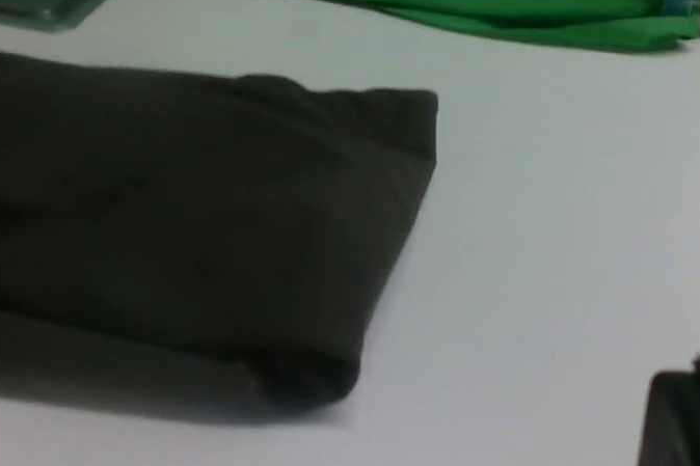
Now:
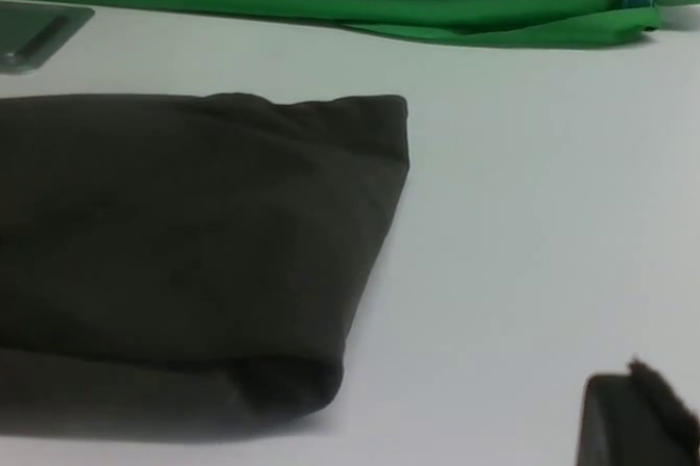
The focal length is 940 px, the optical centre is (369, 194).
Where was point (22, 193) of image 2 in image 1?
[56, 165]
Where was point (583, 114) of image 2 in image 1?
[611, 121]
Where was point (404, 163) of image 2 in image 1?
[431, 160]
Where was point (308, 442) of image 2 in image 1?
[323, 434]
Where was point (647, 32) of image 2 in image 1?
[683, 41]
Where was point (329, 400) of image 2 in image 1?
[345, 394]
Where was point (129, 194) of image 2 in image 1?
[160, 174]
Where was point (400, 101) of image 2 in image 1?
[432, 96]
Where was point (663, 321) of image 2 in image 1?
[675, 342]
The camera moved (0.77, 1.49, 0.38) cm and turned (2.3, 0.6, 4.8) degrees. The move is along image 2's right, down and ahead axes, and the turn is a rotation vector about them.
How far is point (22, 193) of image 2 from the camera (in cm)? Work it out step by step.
In image 1: (56, 165)
Lens distortion: small
Without the rotation = (56, 165) rotated by (-2.3, -0.6, -4.8) degrees = (45, 229)
Parallax in y = 229 - 193 = 36 px
Pixels from centre = 229 - 194 = 35 px
Depth = (focal length × move down - pixels from centre × move ahead) / parallax = (940 × 1.49 - 35 × 0.38) / 36 = (1400.6 - 13.3) / 36 = 1387.3 / 36 = 38.5 cm
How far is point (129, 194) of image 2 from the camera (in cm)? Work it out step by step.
In image 1: (160, 174)
Lens distortion: small
Without the rotation = (160, 174) rotated by (-2.3, -0.6, -4.8) degrees = (150, 230)
Parallax in y = 230 - 194 = 36 px
Pixels from centre = 230 - 194 = 36 px
Depth = (focal length × move down - pixels from centre × move ahead) / parallax = (940 × 1.49 - 36 × 0.38) / 36 = (1400.6 - 13.68) / 36 = 1386.92 / 36 = 38.5 cm
